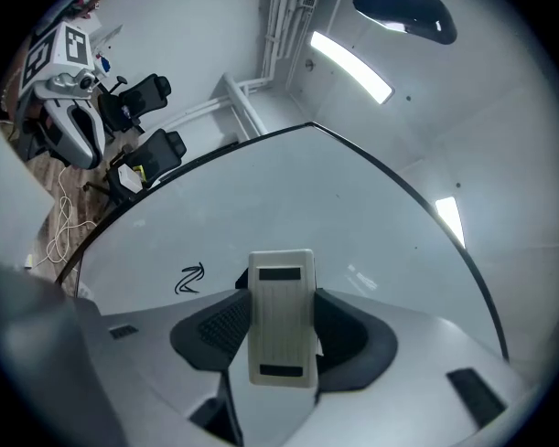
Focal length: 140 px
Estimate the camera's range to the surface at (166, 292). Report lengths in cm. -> 15.2cm
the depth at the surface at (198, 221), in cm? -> 21.1cm
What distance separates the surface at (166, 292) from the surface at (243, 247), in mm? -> 133mm
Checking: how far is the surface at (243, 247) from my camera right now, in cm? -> 17.9cm
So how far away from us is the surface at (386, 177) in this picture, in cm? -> 22.0cm
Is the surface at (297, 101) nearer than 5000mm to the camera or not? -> Yes
